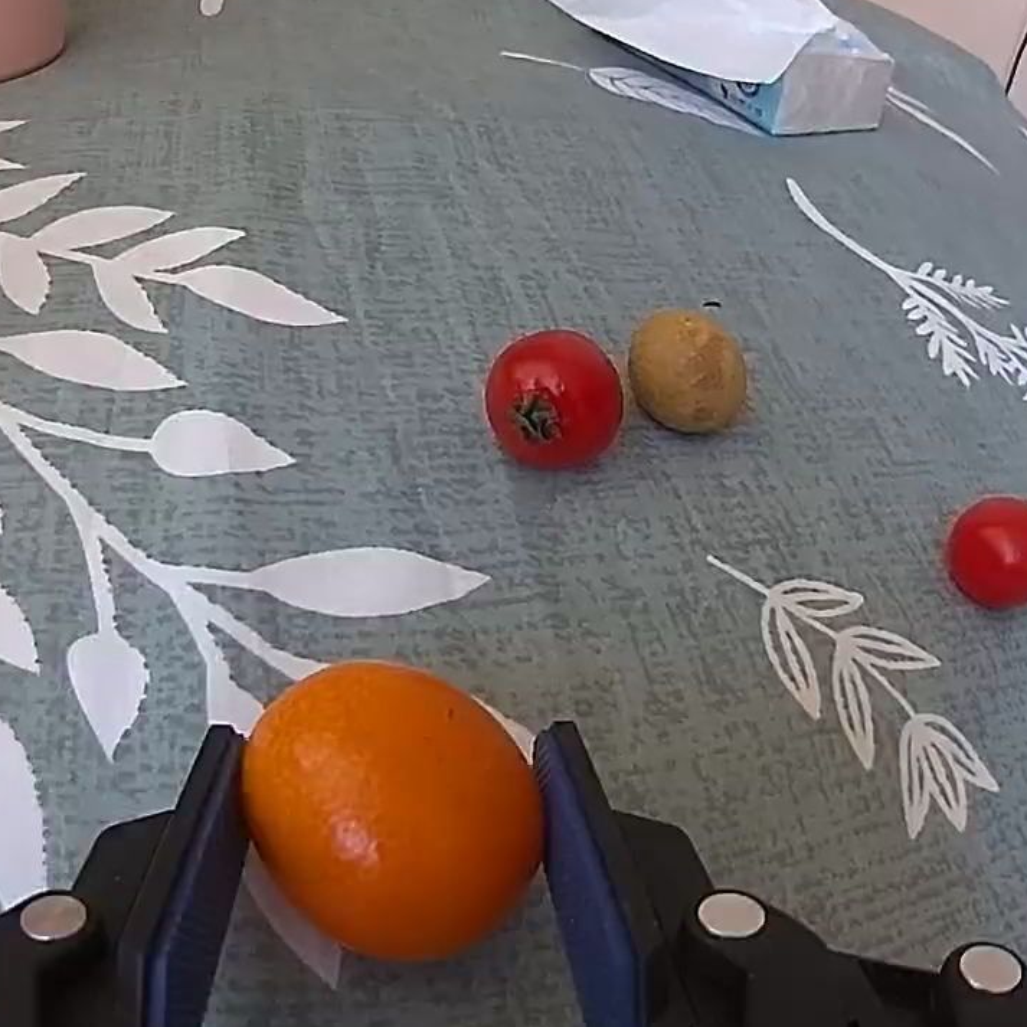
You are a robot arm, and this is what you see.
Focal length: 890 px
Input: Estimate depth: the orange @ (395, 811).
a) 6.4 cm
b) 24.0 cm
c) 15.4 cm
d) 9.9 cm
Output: d
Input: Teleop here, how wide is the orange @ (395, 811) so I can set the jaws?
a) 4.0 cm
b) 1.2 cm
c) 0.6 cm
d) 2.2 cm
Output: a
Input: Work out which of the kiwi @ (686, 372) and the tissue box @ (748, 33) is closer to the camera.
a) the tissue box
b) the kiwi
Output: b
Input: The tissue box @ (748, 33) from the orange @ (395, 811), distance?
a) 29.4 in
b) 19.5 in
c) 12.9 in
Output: c
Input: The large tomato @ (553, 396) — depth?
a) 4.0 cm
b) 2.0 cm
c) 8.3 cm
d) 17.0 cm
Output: d
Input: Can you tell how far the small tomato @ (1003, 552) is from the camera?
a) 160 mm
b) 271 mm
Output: a
